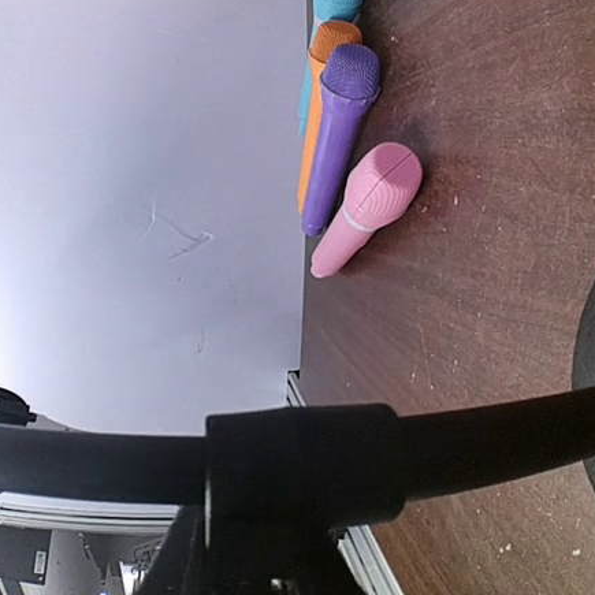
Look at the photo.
| side shift to align with the pink microphone | right 8.5 centimeters |
| Camera frame vertical offset sign from the tool axis for the pink microphone | up |
